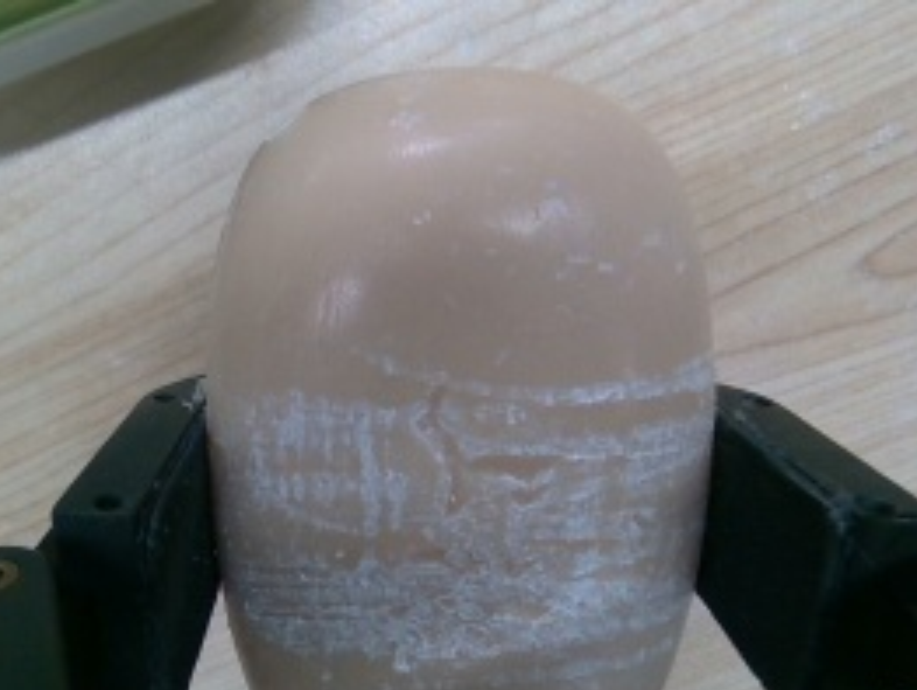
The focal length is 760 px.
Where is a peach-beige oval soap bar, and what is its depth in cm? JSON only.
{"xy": [460, 383], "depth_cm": 6.7}
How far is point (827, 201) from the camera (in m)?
0.130
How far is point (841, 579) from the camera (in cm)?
6.6
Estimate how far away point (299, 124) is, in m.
0.072
